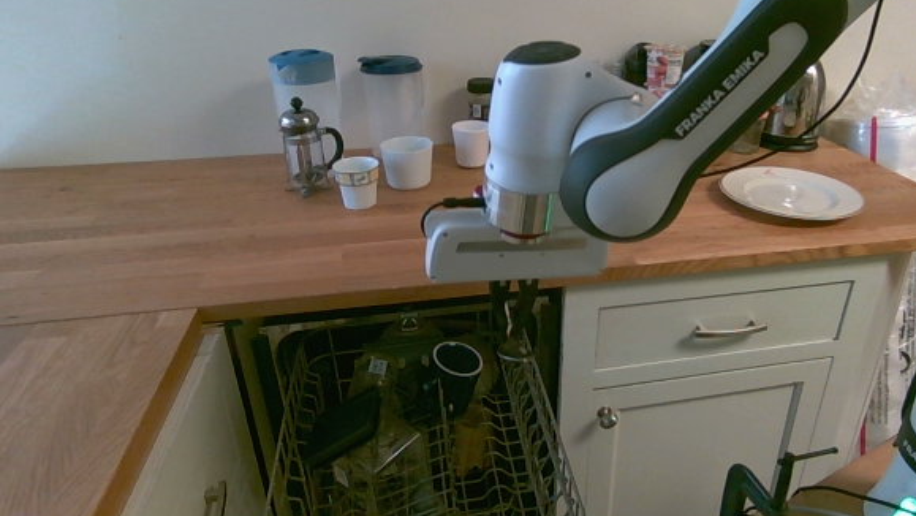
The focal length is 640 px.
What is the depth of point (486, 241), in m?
0.670
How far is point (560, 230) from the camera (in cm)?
66.3
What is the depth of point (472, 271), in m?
0.685
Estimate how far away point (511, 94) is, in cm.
57.1
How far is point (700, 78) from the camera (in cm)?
47.2
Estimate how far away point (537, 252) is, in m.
0.686
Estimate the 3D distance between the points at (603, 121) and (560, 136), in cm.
5.3
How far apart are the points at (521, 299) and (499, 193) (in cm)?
15.9
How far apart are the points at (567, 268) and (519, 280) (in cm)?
5.5
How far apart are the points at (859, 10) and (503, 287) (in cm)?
42.8
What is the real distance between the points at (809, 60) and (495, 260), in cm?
35.7
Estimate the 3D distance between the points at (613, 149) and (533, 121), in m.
0.101
